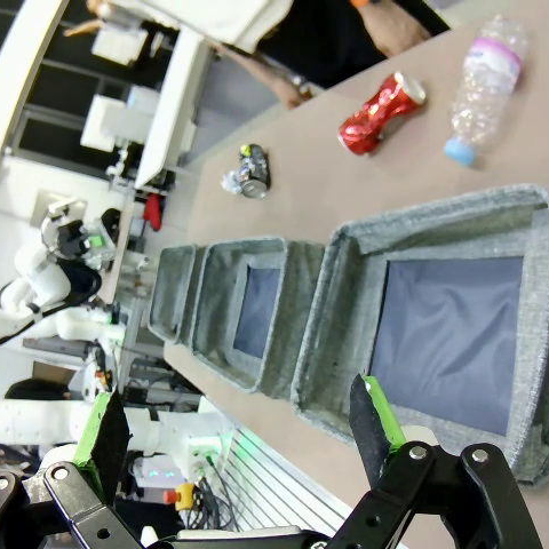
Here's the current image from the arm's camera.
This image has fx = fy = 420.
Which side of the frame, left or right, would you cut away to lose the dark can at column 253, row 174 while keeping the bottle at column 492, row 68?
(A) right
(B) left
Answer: B
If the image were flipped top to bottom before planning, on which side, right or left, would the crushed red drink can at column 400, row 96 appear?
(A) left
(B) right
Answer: B
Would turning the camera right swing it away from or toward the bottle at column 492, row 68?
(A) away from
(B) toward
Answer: B
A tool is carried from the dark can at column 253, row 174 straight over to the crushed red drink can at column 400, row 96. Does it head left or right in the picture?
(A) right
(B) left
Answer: A
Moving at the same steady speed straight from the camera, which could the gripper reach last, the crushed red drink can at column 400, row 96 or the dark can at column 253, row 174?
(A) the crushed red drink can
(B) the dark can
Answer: B
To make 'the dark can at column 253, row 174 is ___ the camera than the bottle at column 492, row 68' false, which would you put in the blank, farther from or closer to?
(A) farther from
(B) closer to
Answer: B
